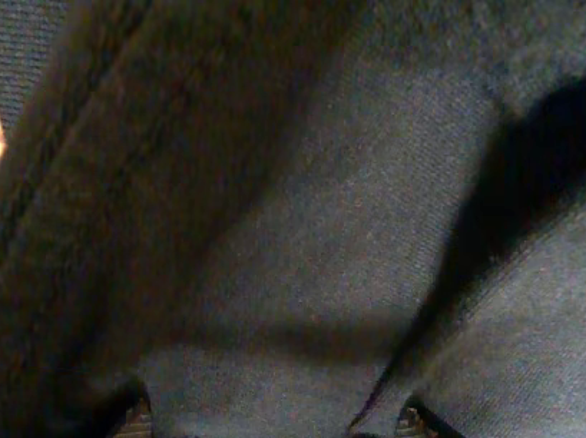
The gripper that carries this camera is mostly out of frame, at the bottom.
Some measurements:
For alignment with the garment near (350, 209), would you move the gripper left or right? Right.
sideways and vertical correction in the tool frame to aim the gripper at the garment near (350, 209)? Right: 14 millimeters, then up: 44 millimeters.
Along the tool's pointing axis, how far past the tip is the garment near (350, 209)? About 6 millimeters.
